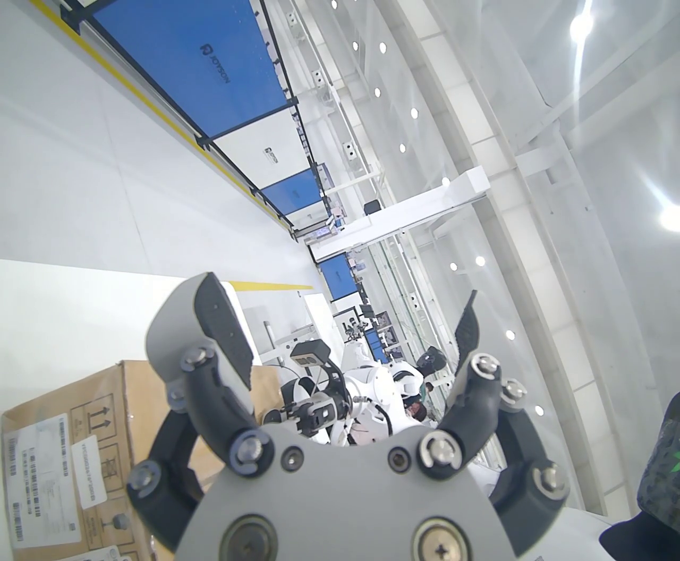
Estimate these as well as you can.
Which of pixel (107, 309) and pixel (202, 270) is at the greater distance from the camera? Answer in a sentence.
Answer: It would be pixel (202, 270).
dist pixel (585, 412) to pixel (350, 272), in m? No need to be exact. Tell me briefly.
Answer: Straight line: 6.1 metres.
Which of pixel (276, 333) and pixel (105, 180) is at the front, depth-wise? Tell me briefly.
Answer: Pixel (105, 180), it seems.
Estimate the distance between the camera and pixel (585, 412). Answer in m. No need to be exact. Answer in a sentence.
Answer: The depth is 4.5 metres.
